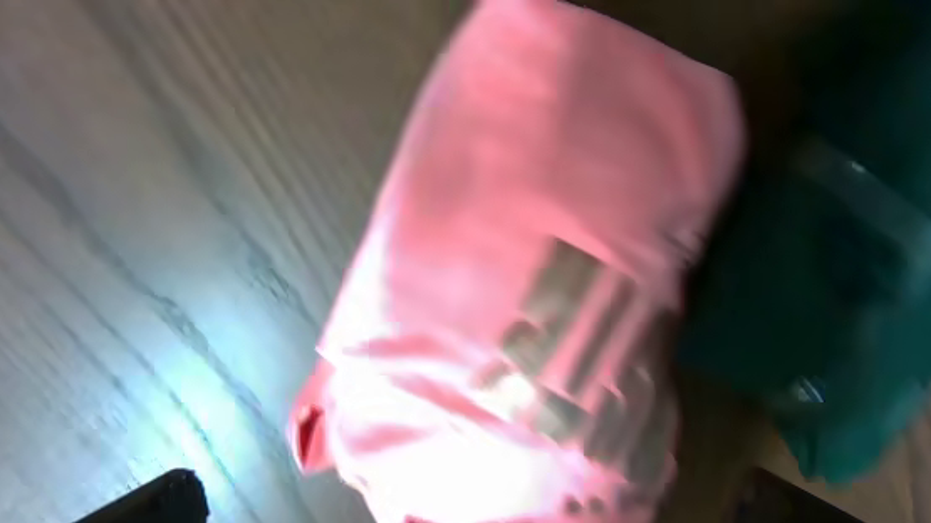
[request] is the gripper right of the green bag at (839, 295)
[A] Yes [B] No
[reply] B
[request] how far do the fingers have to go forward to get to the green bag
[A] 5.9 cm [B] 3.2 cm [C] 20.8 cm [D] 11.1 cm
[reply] D
